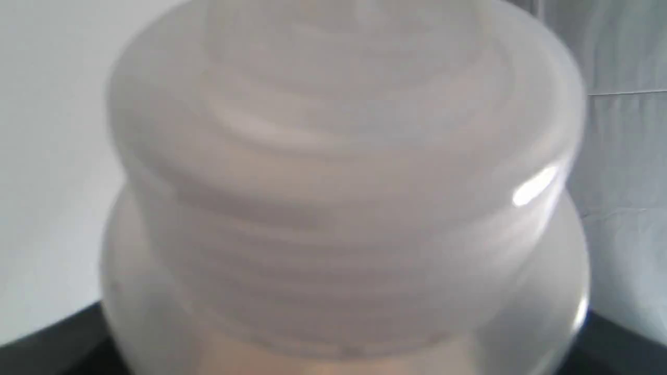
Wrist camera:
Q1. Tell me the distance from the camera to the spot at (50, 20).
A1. 25.1cm.

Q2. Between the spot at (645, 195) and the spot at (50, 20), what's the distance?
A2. 93.1cm.

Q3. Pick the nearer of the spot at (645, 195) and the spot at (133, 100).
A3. The spot at (133, 100).

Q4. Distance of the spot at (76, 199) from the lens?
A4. 26.9cm.

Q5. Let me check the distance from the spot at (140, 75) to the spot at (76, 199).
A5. 8.6cm.

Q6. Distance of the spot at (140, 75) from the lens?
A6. 29.8cm.

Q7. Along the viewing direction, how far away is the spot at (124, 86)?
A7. 29.1cm.

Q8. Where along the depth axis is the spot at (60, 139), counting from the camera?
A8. 25.9cm.

